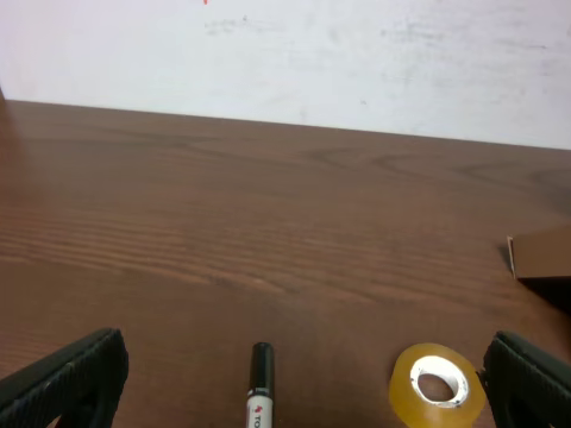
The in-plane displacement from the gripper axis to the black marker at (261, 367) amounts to 3 centimetres to the left and 12 centimetres down.
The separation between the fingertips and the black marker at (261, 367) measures 17 centimetres.
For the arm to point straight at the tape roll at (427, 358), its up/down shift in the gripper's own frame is 12 centimetres down.
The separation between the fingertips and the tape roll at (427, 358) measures 19 centimetres.
